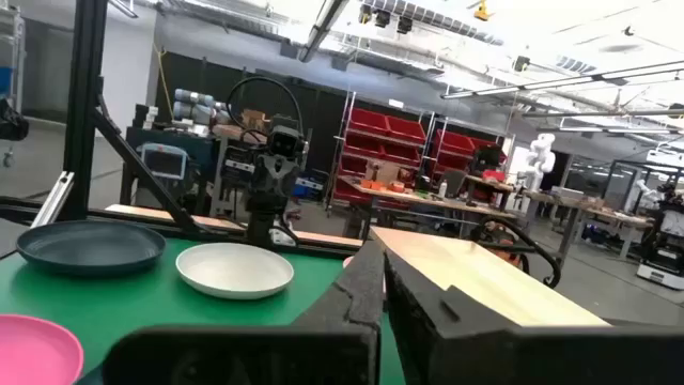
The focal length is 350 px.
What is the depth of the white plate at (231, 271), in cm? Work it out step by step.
Physical size ≈ 18.2 cm
Opposite edges: (179, 271), (293, 271)
Apparent size = 293 - 179 = 114 px
Distance = focal length × physical size / apparent size = 350 × 18.2 / 114 = 55.9 cm
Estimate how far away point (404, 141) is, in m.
3.858
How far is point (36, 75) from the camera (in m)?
3.765
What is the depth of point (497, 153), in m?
3.921
